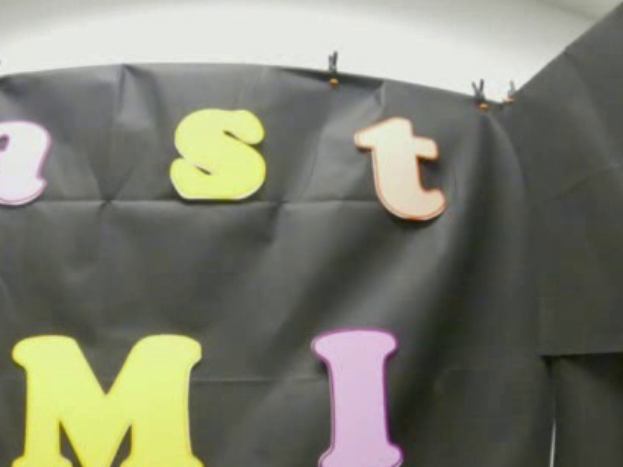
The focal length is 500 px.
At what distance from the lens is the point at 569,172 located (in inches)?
37.59

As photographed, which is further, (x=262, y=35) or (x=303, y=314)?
(x=262, y=35)

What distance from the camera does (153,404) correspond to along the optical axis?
0.765 m

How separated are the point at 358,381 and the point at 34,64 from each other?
1.128m

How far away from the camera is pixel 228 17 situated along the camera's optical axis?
1.282 metres

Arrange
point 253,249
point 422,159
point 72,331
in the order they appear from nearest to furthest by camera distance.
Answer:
point 72,331, point 253,249, point 422,159

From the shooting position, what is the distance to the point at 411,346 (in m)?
0.898

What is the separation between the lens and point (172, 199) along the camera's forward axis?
95.8 centimetres

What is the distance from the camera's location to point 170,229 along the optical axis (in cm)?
92.1

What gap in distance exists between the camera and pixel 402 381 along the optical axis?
86.7cm

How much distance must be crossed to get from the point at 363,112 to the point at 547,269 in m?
0.591

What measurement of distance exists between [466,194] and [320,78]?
1.592ft

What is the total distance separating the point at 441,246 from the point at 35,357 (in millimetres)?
846

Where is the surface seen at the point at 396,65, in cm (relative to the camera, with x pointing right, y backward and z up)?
(25.7, -130.7, 56.1)

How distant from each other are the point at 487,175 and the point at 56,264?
98.6 centimetres

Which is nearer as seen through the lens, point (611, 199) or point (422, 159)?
point (611, 199)

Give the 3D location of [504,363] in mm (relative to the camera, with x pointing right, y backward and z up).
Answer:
(415, -931, -278)

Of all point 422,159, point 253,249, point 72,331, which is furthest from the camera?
point 422,159

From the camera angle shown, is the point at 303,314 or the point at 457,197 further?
the point at 457,197

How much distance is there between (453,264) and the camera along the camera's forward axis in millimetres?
991

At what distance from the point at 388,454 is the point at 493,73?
1294 millimetres

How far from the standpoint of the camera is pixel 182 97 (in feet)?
3.517

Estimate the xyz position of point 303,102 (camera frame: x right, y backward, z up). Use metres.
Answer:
(-0.006, -1.158, 0.371)
